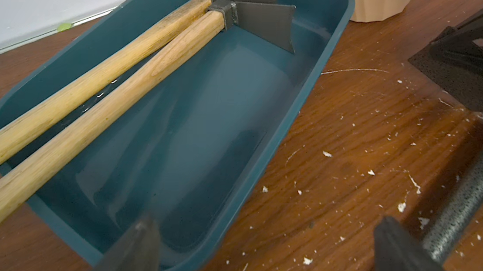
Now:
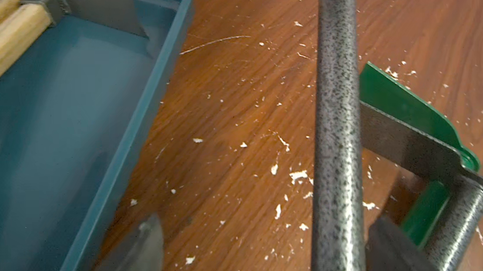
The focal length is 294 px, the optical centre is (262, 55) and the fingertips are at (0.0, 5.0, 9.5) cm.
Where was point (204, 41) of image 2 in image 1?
[343, 68]
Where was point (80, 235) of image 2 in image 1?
[239, 192]
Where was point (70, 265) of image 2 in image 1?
[228, 215]
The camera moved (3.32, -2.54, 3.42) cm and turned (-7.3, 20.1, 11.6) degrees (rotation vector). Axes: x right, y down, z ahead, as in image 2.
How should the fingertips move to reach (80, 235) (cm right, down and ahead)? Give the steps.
Same point in image 1: (239, 192)
Lens distortion: small
Without the rotation = (239, 192) rotated by (7.3, -20.1, -11.6) degrees = (159, 169)
Parallax in x = 159 − 80 = 79 px
Pixels from centre = 159 − 262 = -103 px
Depth = (focal length × move right − pixels from centre × move ahead) / parallax = (294 × 3.32 − (-103) × 3.42) / 79 = (976.08 − (-352.26)) / 79 = 1328.34 / 79 = 16.8 cm
Right of the camera ≈ -10.4 cm
Down from the camera ≈ 9.6 cm
Offset = (right, down, depth) − fingertips = (-10.4, 9.6, 16.8) − (0.0, 5.0, 9.5) = (-10.4, 4.6, 7.3) cm
Between the fingers? no
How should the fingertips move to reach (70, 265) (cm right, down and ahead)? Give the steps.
Same point in image 1: (228, 215)
Lens distortion: small
Without the rotation = (228, 215) rotated by (7.3, -20.1, -11.6) degrees = (153, 195)
Parallax in x = 153 − 70 = 83 px
Pixels from centre = 153 − 262 = -109 px
Depth = (focal length × move right − pixels from centre × move ahead) / parallax = (294 × 3.32 − (-109) × 3.42) / 83 = (976.08 − (-372.78)) / 83 = 1348.86 / 83 = 16.3 cm
Right of the camera ≈ -10.7 cm
Down from the camera ≈ 10.9 cm
Offset = (right, down, depth) − fingertips = (-10.7, 10.9, 16.3) − (0.0, 5.0, 9.5) = (-10.7, 5.9, 6.8) cm
Between the fingers? no
